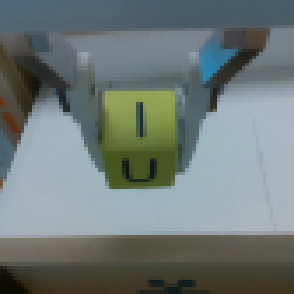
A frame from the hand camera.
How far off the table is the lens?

23.7 centimeters

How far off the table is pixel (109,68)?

1.7 centimeters

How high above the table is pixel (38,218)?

0.0 centimeters

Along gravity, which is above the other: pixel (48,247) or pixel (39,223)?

Pixel (48,247)

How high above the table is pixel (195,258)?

8.0 centimeters

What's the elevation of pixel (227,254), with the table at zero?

7.9 centimeters

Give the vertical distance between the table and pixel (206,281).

5.2 centimeters

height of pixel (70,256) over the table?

7.9 centimeters

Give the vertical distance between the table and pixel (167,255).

7.9 centimeters

